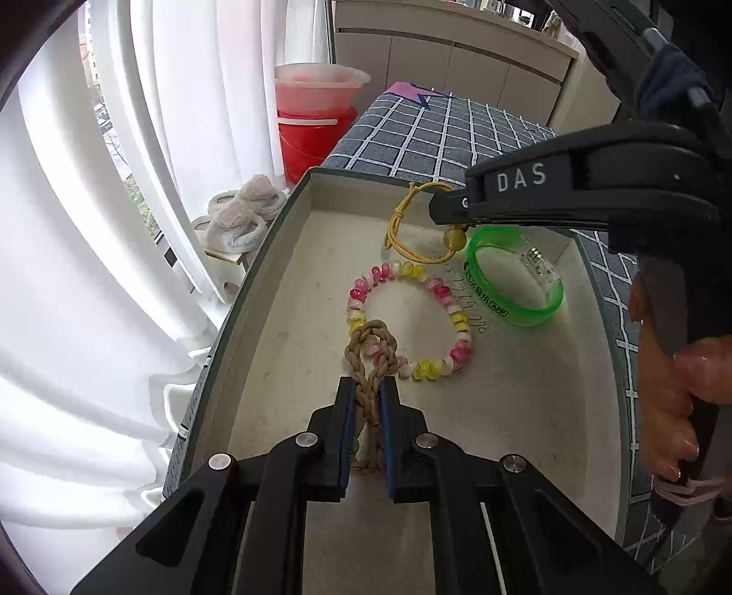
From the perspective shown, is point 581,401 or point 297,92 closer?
point 581,401

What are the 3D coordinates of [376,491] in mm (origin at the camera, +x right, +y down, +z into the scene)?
(3, 80, 109)

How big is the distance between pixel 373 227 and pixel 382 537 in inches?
7.29

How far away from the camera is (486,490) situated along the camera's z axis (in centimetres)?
6.3

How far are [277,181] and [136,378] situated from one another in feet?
2.66

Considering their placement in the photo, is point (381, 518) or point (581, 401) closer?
point (381, 518)

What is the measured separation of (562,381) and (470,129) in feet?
1.20

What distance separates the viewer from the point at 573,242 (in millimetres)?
174

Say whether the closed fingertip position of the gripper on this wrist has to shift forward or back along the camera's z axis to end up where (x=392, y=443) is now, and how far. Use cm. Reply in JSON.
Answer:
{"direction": "back", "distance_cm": 5.1}

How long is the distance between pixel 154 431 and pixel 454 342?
722mm

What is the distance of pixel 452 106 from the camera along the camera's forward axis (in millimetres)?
387

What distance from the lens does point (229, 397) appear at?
11.5cm

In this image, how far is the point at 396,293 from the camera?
0.535 feet

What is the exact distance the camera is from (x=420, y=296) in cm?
16.3

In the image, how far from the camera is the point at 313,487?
0.06m

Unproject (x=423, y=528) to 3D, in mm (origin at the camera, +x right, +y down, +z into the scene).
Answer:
(25, 99, 100)

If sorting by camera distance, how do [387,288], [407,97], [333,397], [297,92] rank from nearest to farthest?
[333,397]
[387,288]
[407,97]
[297,92]

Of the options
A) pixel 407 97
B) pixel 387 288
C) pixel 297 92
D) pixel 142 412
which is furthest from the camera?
pixel 297 92

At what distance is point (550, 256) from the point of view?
189mm

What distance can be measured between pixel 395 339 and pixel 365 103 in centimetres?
155.7

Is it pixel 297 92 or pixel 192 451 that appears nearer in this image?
pixel 192 451

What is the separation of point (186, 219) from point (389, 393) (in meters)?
0.63

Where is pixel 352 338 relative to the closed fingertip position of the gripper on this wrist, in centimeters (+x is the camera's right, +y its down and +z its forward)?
(-0.8, -2.2, 1.0)

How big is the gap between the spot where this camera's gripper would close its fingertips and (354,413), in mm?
30

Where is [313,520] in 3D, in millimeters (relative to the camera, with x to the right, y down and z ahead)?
(-25, 92, 99)

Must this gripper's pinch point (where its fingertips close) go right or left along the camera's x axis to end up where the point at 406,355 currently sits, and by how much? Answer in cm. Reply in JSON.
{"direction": "right", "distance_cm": 1.9}

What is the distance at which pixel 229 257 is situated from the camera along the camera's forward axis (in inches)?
24.98
